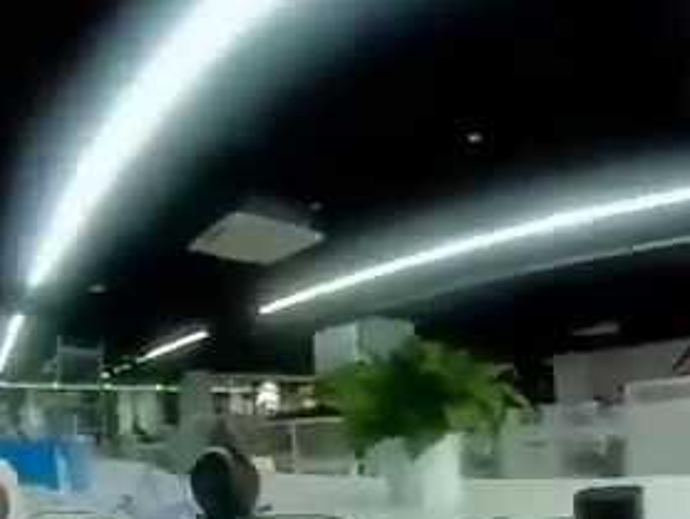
measured depth of the potted plant at [415, 410]:
2.9 feet
camera depth of point [639, 155]:
10.3 feet
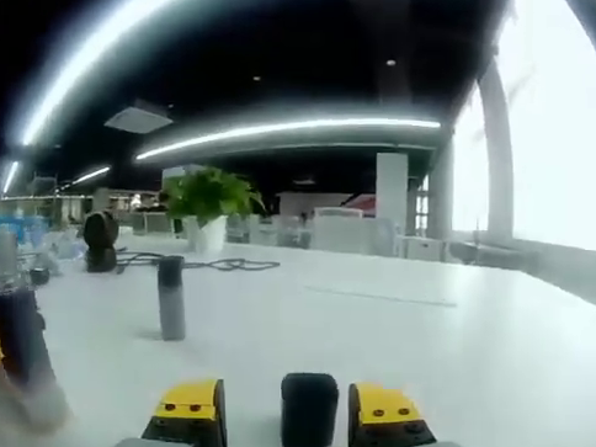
measured depth of the cap at [310, 410]:
0.3 feet
camera depth of the smooth white table at [482, 350]:
0.7 feet
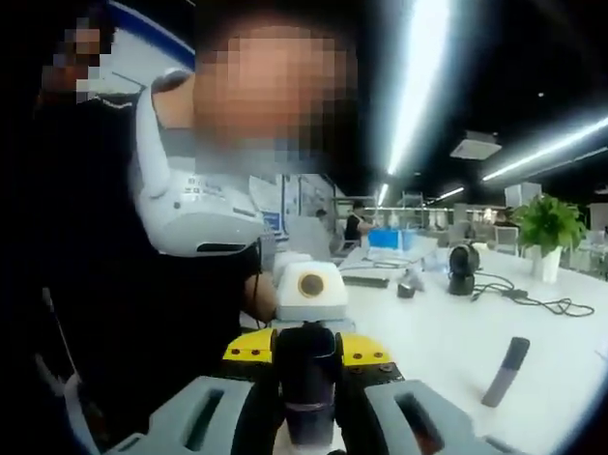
measured depth of point [474, 284]:
1.3 feet
camera depth of point [441, 350]:
0.7 feet
